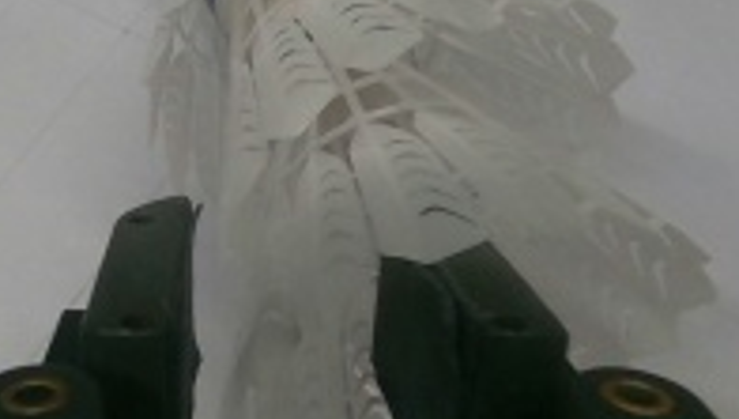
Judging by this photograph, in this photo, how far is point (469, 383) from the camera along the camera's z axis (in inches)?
3.02

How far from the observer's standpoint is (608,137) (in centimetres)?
16.2

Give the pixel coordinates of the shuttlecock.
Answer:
(367,118)

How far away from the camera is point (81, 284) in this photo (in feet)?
0.49

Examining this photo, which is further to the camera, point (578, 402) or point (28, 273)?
point (28, 273)

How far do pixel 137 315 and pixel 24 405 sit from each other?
0.01m

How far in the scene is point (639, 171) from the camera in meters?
0.16

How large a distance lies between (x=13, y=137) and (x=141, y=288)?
10.4cm

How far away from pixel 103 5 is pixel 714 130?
5.02 inches

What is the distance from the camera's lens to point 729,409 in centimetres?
14.0

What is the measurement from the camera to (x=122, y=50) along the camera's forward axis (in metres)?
0.17

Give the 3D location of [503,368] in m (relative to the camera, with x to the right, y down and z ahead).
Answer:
(0.011, 0.014, 0.075)

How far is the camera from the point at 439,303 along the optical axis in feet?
0.27

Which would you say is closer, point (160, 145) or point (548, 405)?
point (548, 405)

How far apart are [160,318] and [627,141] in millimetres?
112

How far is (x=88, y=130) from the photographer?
6.54 inches

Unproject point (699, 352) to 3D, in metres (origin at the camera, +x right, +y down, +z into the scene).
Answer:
(0.051, 0.023, 0.140)
